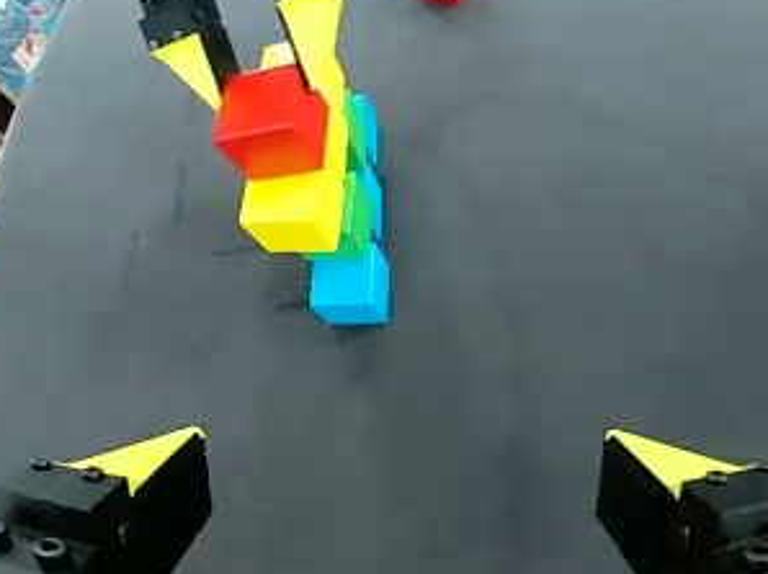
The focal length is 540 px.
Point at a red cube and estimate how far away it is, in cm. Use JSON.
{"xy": [269, 119], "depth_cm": 17.6}
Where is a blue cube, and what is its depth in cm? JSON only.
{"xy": [351, 287], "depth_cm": 24.1}
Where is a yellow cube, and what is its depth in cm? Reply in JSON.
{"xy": [292, 214], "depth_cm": 19.4}
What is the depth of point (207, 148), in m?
0.335
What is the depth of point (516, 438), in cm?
22.8
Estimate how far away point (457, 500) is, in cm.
22.2
